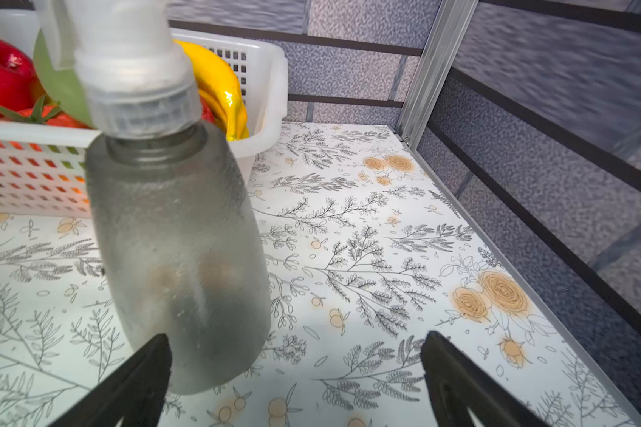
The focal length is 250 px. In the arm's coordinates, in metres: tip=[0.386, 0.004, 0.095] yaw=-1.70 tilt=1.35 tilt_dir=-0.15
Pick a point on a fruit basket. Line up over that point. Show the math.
Fruit basket: pixel (0, 166)
Going straight down, the gripper lands at: (281, 415)
Offset right in the image ≈ -0.211 m
Offset up in the image ≈ 0.111 m
Image right, in the arm's axes = (cos(yaw), sin(yaw)) = (cos(-1.70), sin(-1.70)) = (-0.129, -0.992)
Image up, in the arm's axes = (-sin(yaw), cos(yaw)) = (0.992, -0.129)
Move = offset right × image right + offset up × image up = -0.211 × (-0.129, -0.992) + 0.111 × (0.992, -0.129) = (0.137, 0.195) m
Target = tip + move = (0.386, 0.004) + (0.137, 0.195) = (0.523, 0.199) m
Length of the move = √(0.137² + 0.195²) = 0.238 m
Already lined up (within 0.02 m)? 0.238 ≥ 0.02, so no
